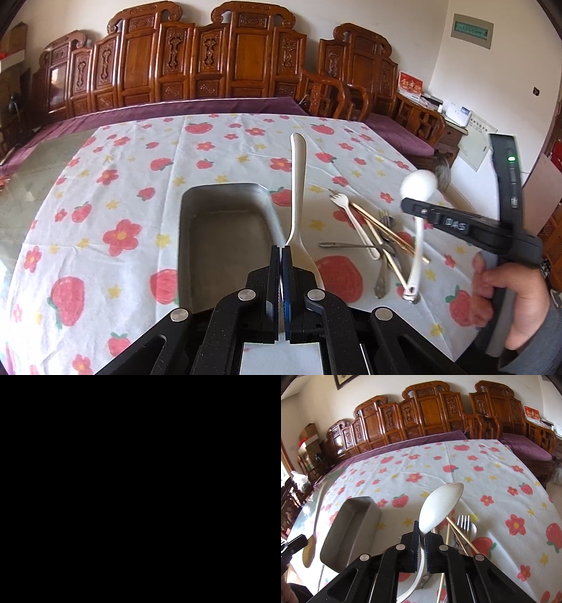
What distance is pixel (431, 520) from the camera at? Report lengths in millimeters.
95mm.

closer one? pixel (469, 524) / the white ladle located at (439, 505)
The white ladle located at (439, 505).

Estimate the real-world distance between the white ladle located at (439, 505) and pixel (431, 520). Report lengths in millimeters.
15mm.

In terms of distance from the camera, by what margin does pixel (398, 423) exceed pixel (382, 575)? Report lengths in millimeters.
1091mm.

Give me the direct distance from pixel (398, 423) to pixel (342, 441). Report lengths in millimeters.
931mm.

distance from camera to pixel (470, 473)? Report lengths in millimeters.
342mm.

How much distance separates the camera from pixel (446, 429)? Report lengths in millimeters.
1095mm.

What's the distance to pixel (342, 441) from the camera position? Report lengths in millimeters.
1329mm.

